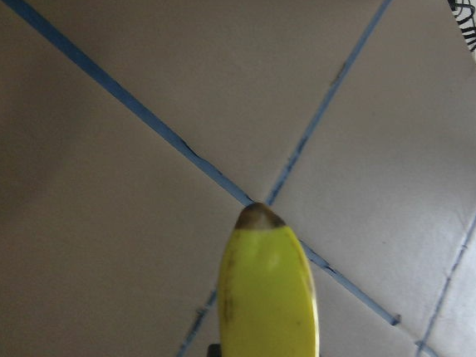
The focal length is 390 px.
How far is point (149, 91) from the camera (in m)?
0.299
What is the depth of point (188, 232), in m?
0.315
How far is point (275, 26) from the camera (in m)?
0.348
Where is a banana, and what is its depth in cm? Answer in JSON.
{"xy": [266, 294], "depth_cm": 15.5}
